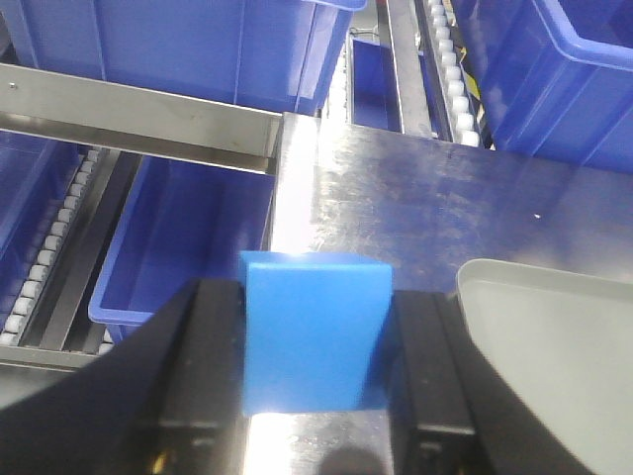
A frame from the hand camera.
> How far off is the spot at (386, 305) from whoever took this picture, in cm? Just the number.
10.9
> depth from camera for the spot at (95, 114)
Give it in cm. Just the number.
54.0
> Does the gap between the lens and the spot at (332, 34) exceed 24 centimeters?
yes
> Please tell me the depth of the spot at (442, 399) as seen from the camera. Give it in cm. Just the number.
8.1
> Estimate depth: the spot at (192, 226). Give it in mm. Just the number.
1067
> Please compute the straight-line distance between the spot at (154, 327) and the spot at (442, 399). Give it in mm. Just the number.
53
